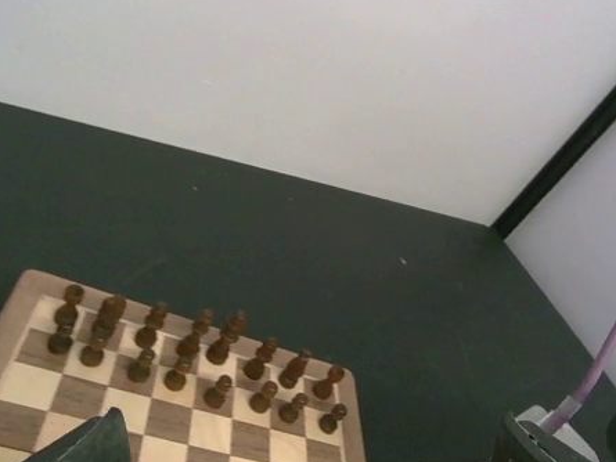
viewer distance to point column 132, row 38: 61 centimeters.
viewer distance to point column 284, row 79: 70 centimeters.
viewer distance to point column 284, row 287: 58 centimeters.
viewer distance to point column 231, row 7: 62 centimeters.
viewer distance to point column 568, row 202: 95 centimeters.
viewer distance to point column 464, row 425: 55 centimeters.
